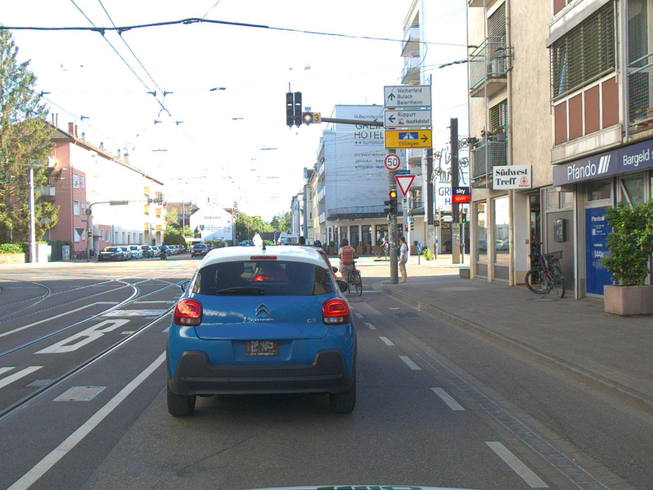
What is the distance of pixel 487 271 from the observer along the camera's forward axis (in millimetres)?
22016

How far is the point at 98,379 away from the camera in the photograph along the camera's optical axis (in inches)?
297

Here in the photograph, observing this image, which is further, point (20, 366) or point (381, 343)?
point (381, 343)

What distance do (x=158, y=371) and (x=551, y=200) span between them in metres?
11.9

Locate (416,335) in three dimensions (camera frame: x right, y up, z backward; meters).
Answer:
(1.55, -1.48, -11.31)

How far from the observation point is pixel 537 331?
33.2ft

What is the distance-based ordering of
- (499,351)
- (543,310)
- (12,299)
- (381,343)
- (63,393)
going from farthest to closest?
(12,299), (543,310), (381,343), (499,351), (63,393)

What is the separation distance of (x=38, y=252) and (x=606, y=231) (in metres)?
56.1

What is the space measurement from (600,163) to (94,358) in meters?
9.76

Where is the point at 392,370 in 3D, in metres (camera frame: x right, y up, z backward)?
(0.82, -1.48, -8.12)

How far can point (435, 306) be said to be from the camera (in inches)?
573

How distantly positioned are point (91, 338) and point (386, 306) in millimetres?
7744

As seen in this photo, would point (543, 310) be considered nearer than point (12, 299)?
Yes

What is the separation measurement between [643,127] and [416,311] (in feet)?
20.1

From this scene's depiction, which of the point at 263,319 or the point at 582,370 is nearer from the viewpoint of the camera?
the point at 263,319

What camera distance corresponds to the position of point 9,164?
194ft

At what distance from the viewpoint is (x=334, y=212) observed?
74144 millimetres

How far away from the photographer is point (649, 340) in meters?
8.70

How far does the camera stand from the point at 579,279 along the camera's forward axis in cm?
1474

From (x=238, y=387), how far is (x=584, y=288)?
11.3m

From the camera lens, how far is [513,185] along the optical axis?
17670mm

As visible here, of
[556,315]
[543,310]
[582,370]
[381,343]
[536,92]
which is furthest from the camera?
[536,92]

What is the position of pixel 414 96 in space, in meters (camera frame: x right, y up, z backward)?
(3.10, 4.99, -23.18)
